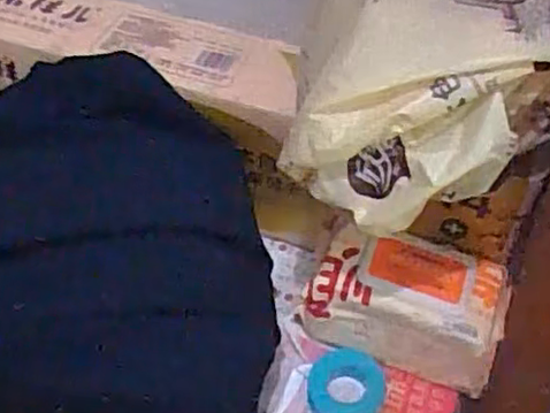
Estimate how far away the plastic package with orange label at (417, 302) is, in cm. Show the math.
Opposite edges: (316, 270), (501, 337)
Actual size ≈ 17.2 cm
Apparent size = √((501 - 316)² + (337 - 270)²) = 197 px
Focal length ≈ 760 px
Distance = focal length × actual size / apparent size = 760 × 17.2 / 197 = 66.4 cm
